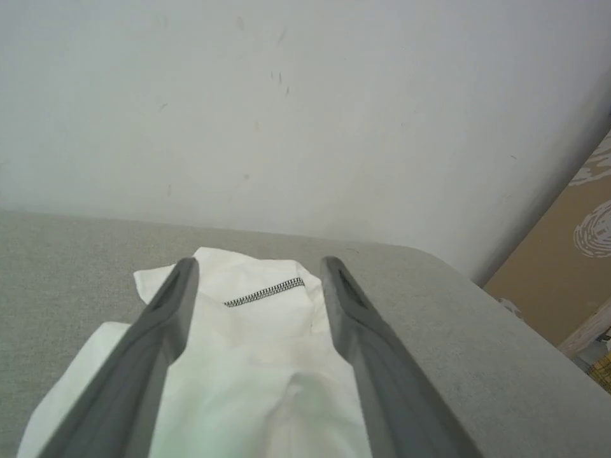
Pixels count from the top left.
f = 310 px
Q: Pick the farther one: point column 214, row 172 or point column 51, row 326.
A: Point column 214, row 172.
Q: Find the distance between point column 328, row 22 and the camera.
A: Approx. 45.8 centimeters.
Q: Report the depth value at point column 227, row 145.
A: Approx. 49.8 centimeters.
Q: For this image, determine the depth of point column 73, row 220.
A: Approx. 32.5 centimeters.
